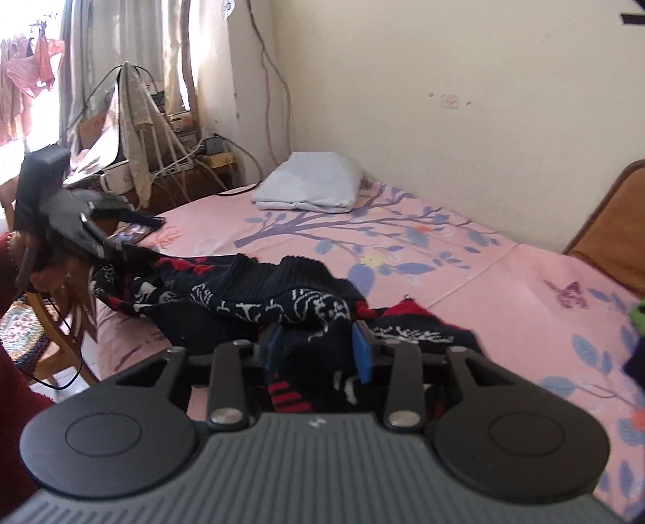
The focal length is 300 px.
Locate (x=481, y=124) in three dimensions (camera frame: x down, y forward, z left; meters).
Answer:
(-0.223, 0.404, -0.266)

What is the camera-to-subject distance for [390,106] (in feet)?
1.77

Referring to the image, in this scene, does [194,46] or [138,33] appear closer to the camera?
[194,46]

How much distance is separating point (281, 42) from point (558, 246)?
0.86 m

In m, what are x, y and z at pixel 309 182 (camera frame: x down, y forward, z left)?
(-0.163, 0.617, 0.022)

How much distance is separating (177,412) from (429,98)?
22.43 inches

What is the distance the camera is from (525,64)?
292 millimetres

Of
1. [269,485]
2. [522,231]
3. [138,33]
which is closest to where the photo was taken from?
[269,485]

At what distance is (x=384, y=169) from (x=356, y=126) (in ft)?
0.41

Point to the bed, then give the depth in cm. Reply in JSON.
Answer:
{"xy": [504, 282], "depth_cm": 30.7}

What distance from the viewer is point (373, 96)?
1.840 ft

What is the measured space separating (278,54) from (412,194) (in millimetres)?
598

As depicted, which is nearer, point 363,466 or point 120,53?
point 363,466

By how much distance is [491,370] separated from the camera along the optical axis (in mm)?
71

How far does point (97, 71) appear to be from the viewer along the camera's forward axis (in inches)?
45.15

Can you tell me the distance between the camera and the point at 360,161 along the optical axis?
0.68 meters

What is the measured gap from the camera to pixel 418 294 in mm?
316

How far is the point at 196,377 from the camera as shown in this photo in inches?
3.20
